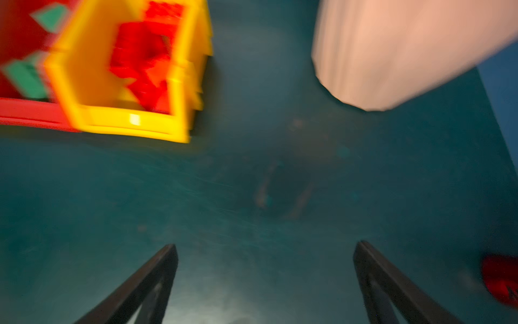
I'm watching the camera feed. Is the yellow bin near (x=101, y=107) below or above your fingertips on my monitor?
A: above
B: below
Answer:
A: above
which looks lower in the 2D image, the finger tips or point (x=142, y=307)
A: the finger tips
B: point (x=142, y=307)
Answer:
B: point (x=142, y=307)
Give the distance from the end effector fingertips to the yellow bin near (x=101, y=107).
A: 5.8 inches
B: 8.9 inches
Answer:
B: 8.9 inches
